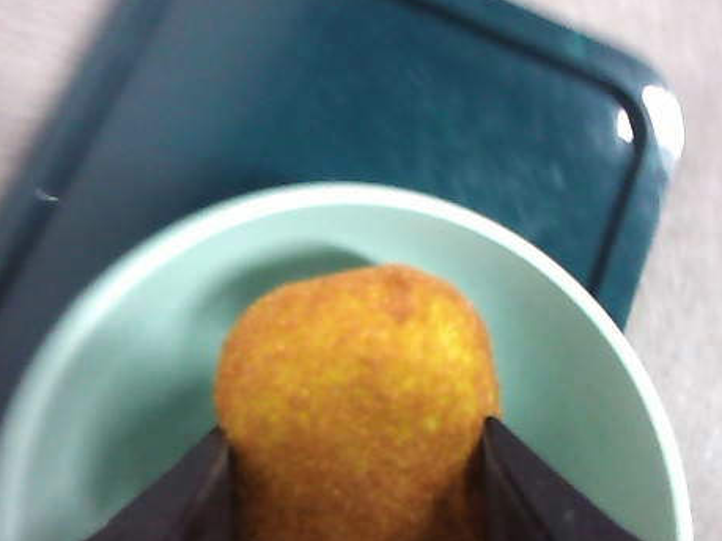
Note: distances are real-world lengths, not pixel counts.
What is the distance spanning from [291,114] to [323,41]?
0.081ft

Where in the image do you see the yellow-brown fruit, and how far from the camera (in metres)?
(357, 436), 0.102 metres

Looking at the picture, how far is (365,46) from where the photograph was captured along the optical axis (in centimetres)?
21.1

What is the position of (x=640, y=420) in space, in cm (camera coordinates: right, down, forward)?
(5.2, 2.8, 13.4)

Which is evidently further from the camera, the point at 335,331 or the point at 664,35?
the point at 664,35

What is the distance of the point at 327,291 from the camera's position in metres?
0.116

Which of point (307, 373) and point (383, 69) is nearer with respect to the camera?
point (307, 373)

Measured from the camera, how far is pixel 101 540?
3.33 inches

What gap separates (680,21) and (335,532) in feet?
0.655

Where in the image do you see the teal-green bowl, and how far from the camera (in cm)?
(600, 364), 14.0 cm

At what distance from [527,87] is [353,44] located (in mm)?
53

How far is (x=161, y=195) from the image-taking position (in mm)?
194

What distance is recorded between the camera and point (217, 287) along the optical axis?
151 mm

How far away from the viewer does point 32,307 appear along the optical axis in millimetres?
183

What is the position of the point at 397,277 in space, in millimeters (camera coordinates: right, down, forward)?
(6, 1, 117)

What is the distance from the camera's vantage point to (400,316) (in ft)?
0.360

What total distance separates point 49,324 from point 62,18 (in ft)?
0.293

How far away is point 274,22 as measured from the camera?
0.686 ft

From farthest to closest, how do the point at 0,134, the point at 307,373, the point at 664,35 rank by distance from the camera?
the point at 664,35, the point at 0,134, the point at 307,373
